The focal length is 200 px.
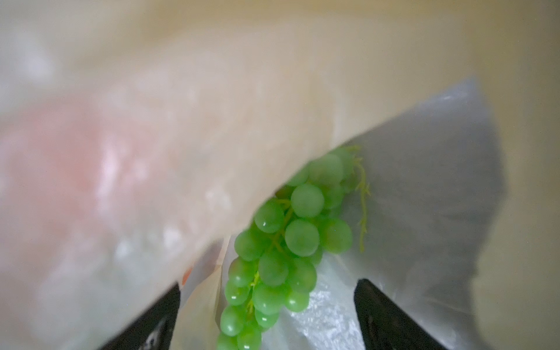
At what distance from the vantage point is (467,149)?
0.369ft

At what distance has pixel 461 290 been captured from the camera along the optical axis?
106 mm

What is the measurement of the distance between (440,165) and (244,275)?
0.136 m

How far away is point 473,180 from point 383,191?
4.4 cm

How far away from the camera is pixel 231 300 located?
13.0 cm

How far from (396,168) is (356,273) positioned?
7.2 cm

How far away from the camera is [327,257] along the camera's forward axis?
0.479 ft

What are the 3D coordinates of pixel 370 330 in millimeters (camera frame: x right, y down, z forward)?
(43, 60, 81)

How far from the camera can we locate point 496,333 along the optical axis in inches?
3.84

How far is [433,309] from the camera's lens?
0.364ft

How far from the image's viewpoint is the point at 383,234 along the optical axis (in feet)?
0.424

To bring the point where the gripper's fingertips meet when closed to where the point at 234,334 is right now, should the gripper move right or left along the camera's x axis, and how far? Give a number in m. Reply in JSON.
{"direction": "left", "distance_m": 0.020}

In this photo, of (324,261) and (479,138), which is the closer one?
(479,138)

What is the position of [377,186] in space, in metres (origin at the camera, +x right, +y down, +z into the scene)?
(0.075, 0.007, 0.135)

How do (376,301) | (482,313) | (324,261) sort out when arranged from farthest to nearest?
(324,261)
(482,313)
(376,301)

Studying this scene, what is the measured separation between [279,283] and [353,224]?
65 mm

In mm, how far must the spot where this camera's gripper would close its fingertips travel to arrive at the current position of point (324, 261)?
69

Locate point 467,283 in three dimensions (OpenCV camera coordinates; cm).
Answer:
(10.7, 5.4, 10.5)

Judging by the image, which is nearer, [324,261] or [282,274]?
[282,274]

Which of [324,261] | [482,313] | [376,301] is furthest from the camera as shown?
[324,261]

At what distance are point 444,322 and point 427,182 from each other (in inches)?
2.85

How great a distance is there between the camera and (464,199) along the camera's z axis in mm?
110

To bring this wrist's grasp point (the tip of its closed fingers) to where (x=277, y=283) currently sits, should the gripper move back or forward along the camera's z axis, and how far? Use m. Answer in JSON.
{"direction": "forward", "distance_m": 0.020}

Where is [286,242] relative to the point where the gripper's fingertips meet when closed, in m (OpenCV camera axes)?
(0.012, -0.014, 0.019)

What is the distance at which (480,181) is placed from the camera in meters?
0.108

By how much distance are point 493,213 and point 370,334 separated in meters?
0.091

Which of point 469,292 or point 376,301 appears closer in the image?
point 376,301
